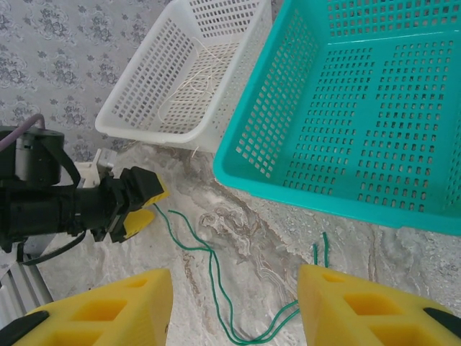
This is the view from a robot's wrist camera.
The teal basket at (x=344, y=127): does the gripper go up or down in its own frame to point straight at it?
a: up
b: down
b
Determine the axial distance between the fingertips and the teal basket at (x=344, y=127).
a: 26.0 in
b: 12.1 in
b
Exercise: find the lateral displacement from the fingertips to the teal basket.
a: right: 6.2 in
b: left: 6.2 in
a
